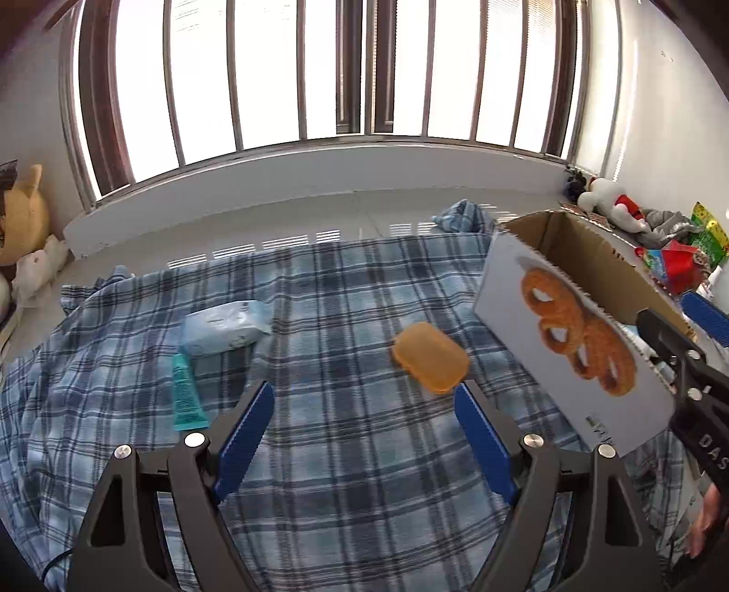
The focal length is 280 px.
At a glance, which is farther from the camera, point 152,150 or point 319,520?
point 152,150

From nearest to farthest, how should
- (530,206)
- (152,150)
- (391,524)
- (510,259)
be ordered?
(391,524) < (510,259) < (152,150) < (530,206)

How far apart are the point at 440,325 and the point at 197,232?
1.310ft

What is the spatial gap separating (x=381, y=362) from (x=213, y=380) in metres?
0.144

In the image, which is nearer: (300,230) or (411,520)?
(411,520)

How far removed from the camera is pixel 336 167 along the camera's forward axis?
0.442m

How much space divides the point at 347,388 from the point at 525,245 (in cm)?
17.2

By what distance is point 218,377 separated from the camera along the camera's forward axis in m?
0.210

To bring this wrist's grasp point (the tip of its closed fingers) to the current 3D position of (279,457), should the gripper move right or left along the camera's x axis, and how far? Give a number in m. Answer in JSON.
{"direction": "left", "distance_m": 0.058}

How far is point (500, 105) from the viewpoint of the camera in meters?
0.445

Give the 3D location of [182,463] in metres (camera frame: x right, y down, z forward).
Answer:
(-0.050, 0.043, 0.056)

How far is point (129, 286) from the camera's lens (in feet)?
0.882

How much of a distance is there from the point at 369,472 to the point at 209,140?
545mm

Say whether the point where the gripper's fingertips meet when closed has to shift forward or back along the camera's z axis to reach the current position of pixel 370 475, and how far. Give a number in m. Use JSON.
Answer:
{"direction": "forward", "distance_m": 0.031}

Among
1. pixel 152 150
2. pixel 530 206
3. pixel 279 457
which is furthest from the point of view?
pixel 530 206

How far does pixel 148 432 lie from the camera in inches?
6.45

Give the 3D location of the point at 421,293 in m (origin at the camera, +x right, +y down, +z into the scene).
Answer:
(0.059, -0.014, 0.285)

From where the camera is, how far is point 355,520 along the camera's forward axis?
138mm

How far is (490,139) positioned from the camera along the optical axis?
506 mm

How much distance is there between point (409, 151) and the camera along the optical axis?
450 mm

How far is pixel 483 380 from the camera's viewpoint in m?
0.209

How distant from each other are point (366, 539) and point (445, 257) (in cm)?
30.0

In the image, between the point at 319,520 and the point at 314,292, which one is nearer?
the point at 319,520

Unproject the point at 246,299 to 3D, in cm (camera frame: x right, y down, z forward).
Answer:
(-12.5, -0.8, 27.8)

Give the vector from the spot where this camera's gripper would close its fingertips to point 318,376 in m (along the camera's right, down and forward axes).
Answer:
(-0.036, 0.020, 0.086)

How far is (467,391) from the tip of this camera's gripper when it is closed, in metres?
0.051

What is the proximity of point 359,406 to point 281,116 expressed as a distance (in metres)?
0.477
